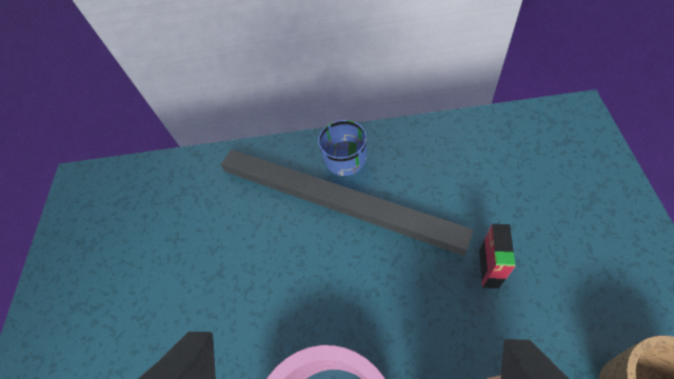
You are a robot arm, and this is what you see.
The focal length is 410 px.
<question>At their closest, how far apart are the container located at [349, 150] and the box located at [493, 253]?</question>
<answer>13.3 cm.</answer>
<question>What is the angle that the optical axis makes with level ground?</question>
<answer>58 deg.</answer>
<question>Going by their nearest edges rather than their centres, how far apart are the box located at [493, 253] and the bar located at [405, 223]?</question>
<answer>1.0 cm.</answer>
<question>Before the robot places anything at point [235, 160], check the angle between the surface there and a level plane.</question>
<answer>0 deg.</answer>
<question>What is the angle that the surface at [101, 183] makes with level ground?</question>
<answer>0 deg.</answer>
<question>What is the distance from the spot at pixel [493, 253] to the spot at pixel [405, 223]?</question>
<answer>8.1 cm.</answer>
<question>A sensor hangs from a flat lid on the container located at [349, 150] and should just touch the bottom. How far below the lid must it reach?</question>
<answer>3.0 cm.</answer>
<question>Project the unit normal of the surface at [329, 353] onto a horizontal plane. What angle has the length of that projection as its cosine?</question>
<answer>90 deg.</answer>
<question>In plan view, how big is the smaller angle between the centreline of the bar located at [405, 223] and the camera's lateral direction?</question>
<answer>25 deg.</answer>
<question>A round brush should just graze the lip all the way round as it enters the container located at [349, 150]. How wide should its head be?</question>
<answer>4.4 cm.</answer>
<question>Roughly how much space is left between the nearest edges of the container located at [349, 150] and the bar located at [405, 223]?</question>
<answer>1.6 cm.</answer>
